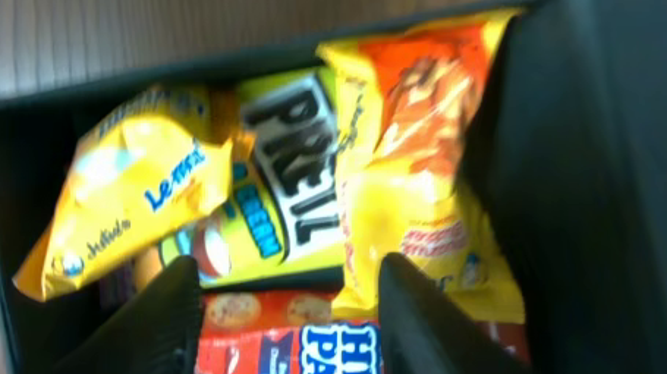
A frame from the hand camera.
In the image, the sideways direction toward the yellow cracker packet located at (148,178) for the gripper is left.
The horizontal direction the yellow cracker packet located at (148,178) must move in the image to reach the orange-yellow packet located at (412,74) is right.
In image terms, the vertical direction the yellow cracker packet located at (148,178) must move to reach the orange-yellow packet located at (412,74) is up.
